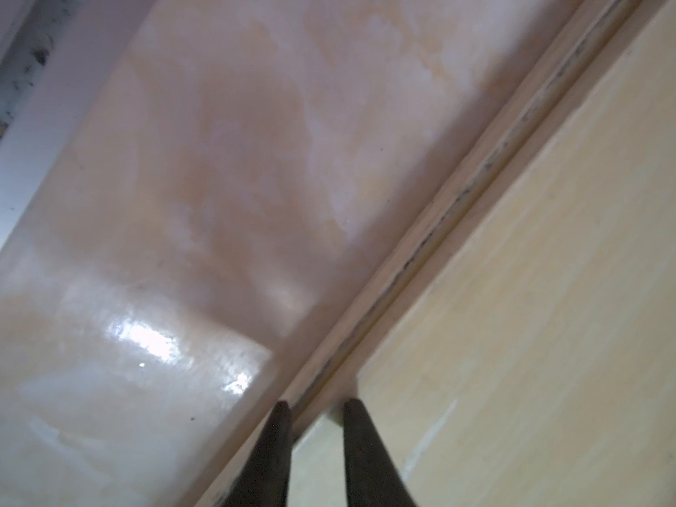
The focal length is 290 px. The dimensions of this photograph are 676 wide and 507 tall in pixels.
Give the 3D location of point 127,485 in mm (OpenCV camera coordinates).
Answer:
(-79, 82, 104)

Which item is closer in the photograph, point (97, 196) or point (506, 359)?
point (97, 196)

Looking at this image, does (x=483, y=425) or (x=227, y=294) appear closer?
(x=227, y=294)

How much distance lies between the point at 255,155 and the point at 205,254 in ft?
0.109

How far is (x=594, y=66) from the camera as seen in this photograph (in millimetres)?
101

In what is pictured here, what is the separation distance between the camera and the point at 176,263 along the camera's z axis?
8.8 centimetres

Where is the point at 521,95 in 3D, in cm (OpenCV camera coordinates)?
(6.1, -5.0, 10.3)

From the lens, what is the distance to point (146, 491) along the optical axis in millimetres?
107

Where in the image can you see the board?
(548, 288)

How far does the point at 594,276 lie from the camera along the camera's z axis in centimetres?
12.9

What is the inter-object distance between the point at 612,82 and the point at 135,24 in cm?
14.4

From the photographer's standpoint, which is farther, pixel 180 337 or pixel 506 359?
pixel 506 359

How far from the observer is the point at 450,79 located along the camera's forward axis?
0.099m

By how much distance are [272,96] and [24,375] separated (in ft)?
0.362

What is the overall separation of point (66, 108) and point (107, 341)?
0.064 m

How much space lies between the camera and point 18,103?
2.93 inches

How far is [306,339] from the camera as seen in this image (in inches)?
4.32

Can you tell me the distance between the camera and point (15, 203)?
0.079 m
